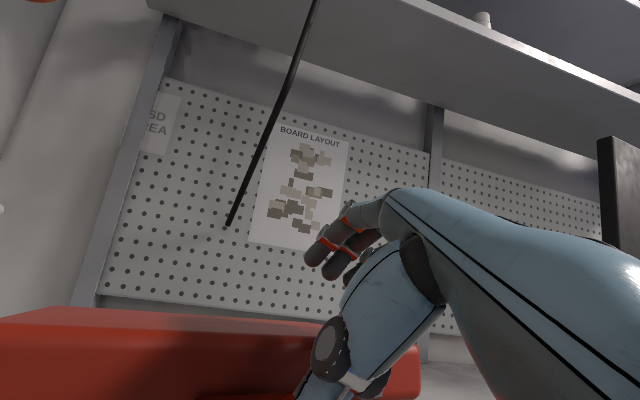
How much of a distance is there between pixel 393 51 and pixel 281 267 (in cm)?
55.2

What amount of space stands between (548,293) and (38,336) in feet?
0.513

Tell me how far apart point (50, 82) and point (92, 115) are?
104mm

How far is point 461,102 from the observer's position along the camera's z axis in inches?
33.58

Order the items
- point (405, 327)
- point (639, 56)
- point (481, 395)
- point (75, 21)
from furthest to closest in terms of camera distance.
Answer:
point (639, 56), point (75, 21), point (481, 395), point (405, 327)

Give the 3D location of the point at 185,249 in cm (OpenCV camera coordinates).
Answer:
(-27.7, 10.2, 63.5)

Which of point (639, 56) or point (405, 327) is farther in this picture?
point (639, 56)

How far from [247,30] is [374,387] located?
30.67 inches

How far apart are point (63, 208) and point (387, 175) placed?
72.1 centimetres

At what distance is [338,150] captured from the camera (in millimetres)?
777

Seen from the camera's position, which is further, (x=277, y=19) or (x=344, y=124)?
(x=344, y=124)

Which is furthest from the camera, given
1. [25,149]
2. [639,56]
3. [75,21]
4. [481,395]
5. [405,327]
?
[639,56]

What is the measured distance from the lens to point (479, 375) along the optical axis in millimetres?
715

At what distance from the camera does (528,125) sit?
0.912 metres

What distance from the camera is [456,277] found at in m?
0.079

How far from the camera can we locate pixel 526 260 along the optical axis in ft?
0.212

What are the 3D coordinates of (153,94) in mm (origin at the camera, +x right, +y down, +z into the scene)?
(-359, -227, 665)

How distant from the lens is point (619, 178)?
60.3 centimetres

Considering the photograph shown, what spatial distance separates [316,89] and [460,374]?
0.779 meters

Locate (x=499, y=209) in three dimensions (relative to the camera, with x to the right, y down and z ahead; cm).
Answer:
(52.4, 2.8, 90.0)

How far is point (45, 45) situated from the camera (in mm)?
652

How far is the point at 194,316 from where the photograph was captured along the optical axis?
0.793ft

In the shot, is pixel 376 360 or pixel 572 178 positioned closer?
pixel 376 360
